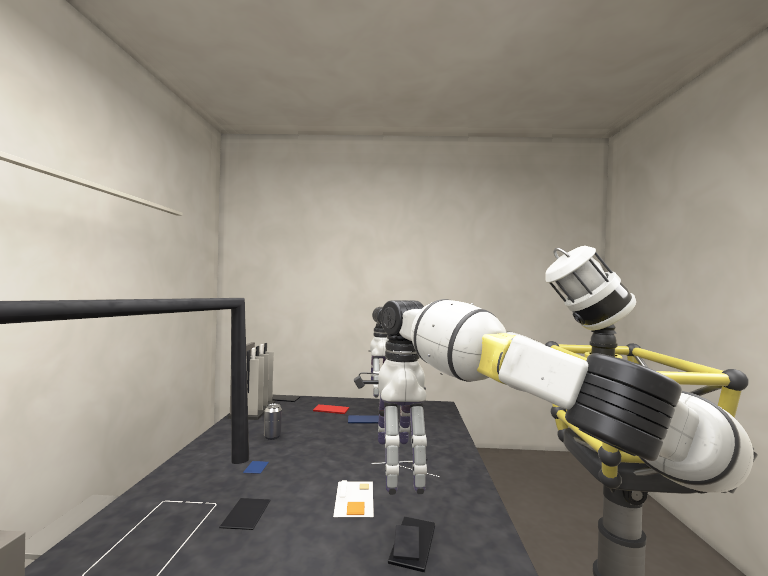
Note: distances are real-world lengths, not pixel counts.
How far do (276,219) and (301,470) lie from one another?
256.4 cm

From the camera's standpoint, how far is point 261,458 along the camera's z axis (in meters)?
1.330

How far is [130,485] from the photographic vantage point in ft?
7.695

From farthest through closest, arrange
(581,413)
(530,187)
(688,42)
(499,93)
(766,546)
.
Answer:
1. (530,187)
2. (499,93)
3. (688,42)
4. (766,546)
5. (581,413)

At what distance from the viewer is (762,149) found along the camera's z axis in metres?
1.868

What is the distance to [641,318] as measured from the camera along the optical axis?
275.7 centimetres

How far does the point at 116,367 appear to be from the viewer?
2.201m

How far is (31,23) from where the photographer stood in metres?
1.645

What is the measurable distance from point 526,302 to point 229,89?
2.910 metres

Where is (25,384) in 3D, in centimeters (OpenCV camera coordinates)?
(-162.0, 43.6, 166.2)

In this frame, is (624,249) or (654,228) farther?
(624,249)

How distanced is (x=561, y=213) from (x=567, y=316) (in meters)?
0.921

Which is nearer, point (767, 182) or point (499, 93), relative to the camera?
point (767, 182)

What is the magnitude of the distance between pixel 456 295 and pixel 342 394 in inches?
54.18

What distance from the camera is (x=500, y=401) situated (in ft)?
10.864

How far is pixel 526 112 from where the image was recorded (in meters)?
2.827

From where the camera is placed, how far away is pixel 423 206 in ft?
10.911

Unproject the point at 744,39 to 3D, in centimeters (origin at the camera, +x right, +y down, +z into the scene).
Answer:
(191.5, -132.0, 195.4)

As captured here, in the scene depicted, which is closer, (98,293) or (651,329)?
(98,293)

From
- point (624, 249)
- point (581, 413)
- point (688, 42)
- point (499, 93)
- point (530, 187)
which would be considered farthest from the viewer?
point (530, 187)

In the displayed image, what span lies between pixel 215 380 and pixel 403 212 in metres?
2.325

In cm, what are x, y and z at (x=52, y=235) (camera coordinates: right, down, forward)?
(-159.7, -25.3, 177.2)

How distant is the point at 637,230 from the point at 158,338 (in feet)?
11.917
